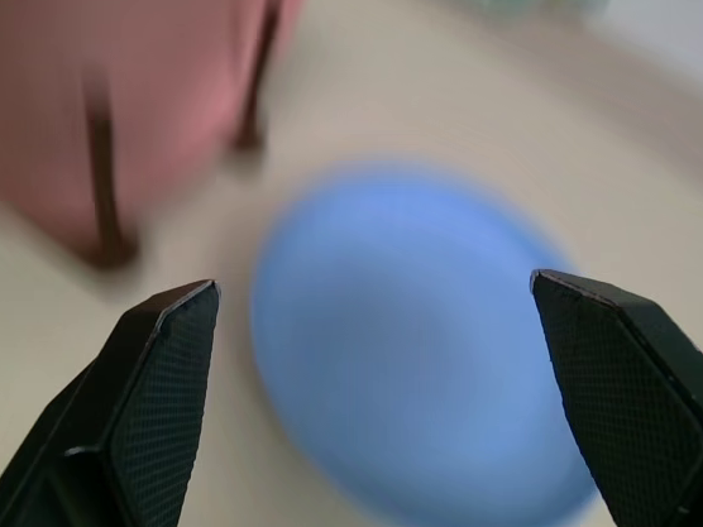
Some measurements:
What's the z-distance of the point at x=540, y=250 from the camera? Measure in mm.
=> 313 mm.
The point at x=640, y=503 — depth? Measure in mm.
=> 71 mm.
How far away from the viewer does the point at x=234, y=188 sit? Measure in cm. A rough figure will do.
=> 27 cm.
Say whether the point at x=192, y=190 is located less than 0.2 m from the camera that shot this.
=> No.
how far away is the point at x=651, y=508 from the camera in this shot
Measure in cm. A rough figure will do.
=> 7 cm.
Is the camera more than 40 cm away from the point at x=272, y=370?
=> No.
